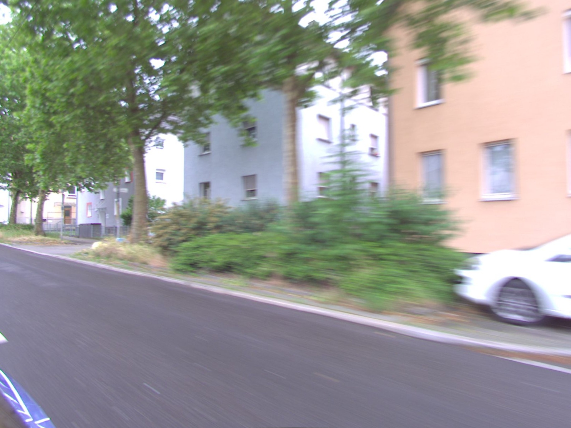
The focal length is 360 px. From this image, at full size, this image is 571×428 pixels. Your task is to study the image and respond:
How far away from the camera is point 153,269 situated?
9.84 meters

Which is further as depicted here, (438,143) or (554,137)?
(438,143)

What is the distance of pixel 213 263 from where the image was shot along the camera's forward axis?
7.96 meters

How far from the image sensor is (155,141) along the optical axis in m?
14.6

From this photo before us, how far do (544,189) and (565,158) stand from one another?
836mm

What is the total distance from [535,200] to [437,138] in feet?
10.3

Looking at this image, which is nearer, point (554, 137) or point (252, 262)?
point (252, 262)

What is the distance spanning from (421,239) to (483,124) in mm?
5439

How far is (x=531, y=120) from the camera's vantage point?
9.14 meters

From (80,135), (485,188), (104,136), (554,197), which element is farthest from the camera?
(80,135)

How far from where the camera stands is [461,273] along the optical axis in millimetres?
5855

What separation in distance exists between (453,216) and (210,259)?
506cm

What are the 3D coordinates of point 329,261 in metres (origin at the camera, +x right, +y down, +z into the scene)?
(0.74, 0.79, 6.02)

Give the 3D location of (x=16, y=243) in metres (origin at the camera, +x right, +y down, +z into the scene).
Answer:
(-16.13, 1.70, 21.90)

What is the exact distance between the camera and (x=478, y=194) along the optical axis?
1002 centimetres

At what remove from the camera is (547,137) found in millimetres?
8894

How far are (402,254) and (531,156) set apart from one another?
5.99 metres

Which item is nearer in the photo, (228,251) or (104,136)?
(228,251)

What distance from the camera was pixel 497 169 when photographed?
32.8 ft

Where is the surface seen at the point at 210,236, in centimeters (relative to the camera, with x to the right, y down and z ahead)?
(-195, 57, 931)

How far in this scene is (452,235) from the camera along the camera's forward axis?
5.88 m

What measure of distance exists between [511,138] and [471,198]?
1860mm

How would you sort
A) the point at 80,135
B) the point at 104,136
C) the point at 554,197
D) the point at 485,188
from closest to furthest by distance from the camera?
the point at 554,197, the point at 485,188, the point at 104,136, the point at 80,135
